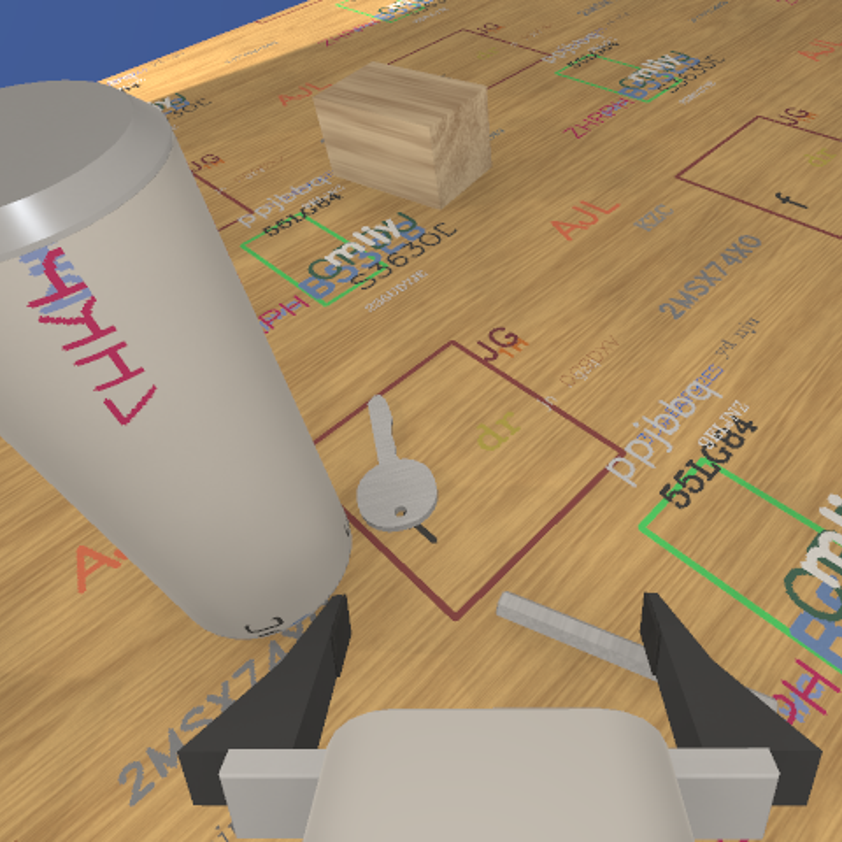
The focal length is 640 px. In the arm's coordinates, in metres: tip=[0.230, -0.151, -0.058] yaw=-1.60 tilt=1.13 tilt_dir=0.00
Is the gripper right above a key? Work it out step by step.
Key: pixel (393, 481)
Spot straight below the gripper: (498, 637)
Gap right in the picture ≈ -0.034 m
Gap up in the picture ≈ 0.052 m
Picture right, in the arm's axes = (cos(yaw), sin(yaw)) = (cos(-1.60), sin(-1.60)) = (-0.029, -1.000)
Picture up, in the arm's axes = (-sin(yaw), cos(yaw)) = (1.000, -0.029)
Move = gap right × picture right + gap up × picture up = -0.034 × (-0.029, -1.000) + 0.052 × (1.000, -0.029) = (0.053, 0.032) m
Target = tip + move = (0.230, -0.151) + (0.053, 0.032) = (0.283, -0.119) m
Distance to move = √(0.053² + 0.032²) = 0.062 m
Lined up (within 0.02 m)? 0.062 ≥ 0.02, so no
